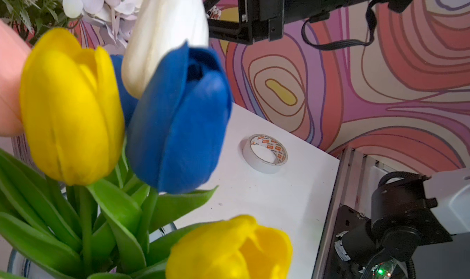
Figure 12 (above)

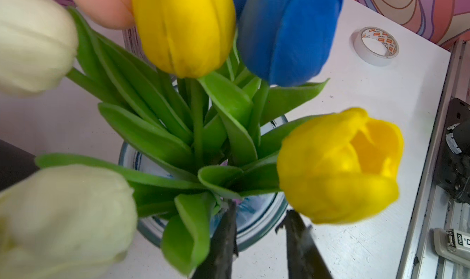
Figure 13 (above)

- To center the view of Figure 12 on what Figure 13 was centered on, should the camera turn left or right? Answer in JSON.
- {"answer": "left"}
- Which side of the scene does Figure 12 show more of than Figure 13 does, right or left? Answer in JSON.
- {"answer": "right"}
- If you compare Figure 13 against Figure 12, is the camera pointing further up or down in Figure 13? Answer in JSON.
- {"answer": "down"}
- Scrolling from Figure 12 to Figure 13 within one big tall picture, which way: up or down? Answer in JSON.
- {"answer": "down"}
